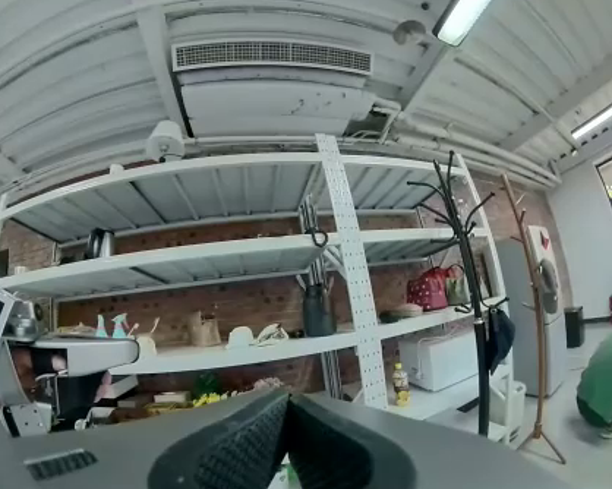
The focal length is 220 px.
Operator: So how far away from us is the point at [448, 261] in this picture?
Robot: 1.80 m
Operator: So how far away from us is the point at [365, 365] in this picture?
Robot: 0.78 m
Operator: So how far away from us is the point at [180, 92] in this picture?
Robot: 1.31 m
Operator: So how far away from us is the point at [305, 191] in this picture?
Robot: 1.35 m
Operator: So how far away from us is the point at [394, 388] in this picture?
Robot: 0.87 m
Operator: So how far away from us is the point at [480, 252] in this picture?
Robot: 1.96 m
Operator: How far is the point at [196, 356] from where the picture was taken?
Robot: 0.67 m
